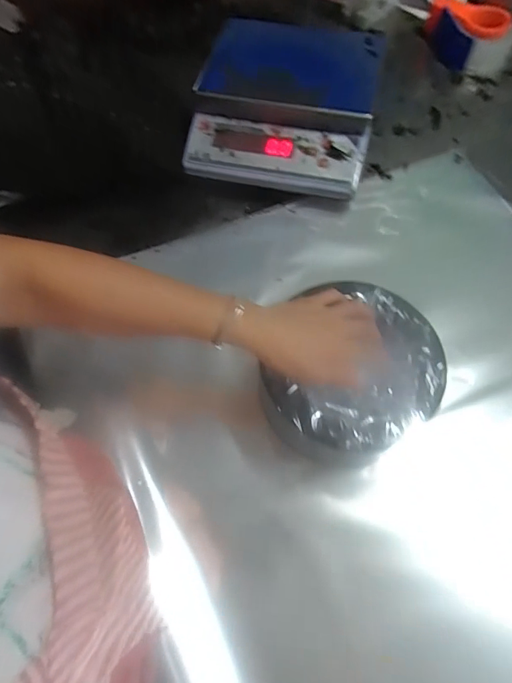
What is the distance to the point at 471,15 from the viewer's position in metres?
0.808

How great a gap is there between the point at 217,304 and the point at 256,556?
306mm

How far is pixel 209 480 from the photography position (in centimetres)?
52.0

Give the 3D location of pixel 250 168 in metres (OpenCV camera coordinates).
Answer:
(-0.009, -0.269, 0.664)

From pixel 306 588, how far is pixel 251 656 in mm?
93

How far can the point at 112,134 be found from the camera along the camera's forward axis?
23.91 inches

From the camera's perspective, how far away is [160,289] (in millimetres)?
407

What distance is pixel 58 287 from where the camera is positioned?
1.276ft

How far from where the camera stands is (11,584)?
21.3cm

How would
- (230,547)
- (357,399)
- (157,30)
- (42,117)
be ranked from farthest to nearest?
(157,30) > (42,117) > (230,547) > (357,399)

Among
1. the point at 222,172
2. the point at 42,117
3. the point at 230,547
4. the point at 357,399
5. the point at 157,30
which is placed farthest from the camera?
the point at 157,30

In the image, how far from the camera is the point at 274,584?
19.42 inches

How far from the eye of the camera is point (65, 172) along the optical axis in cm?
63.9

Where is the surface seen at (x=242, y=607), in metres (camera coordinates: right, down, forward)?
(-0.016, 0.306, 0.491)

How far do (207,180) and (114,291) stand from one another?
0.362m

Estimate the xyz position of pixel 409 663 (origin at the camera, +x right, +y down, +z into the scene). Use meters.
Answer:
(0.159, 0.334, 0.442)

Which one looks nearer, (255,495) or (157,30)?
(255,495)

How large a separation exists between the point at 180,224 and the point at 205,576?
0.517m

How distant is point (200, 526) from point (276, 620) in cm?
13.3

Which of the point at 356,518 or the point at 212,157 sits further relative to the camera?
the point at 212,157

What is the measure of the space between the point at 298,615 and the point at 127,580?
0.237m

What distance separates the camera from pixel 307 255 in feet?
2.112
